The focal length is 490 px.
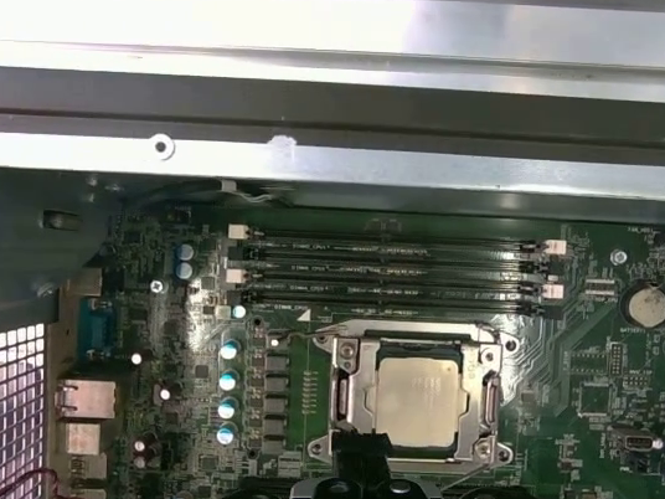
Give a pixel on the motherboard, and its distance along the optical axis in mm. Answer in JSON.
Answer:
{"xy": [553, 382], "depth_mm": 247}

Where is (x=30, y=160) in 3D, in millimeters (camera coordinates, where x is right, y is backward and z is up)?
(-58, -94, 17)

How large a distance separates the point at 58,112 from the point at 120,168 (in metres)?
0.016

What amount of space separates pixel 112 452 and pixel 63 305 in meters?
0.077

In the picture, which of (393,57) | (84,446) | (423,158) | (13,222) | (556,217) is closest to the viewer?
(423,158)

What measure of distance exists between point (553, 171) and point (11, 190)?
13.6 centimetres

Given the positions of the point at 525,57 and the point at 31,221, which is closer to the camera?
the point at 31,221

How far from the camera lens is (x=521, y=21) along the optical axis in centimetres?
27.3

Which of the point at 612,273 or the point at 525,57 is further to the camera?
the point at 525,57

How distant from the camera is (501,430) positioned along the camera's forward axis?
246 mm

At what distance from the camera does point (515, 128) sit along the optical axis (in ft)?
0.310

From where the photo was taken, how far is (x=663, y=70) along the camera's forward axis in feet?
0.890

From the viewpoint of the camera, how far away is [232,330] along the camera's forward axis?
24.4cm

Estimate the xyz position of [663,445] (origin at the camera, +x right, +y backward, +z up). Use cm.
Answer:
(17.0, -24.7, -10.1)

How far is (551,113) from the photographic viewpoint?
9.5 cm

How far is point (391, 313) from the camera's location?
244mm

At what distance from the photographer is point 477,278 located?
0.244 meters

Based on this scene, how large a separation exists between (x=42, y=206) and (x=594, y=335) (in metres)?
0.250
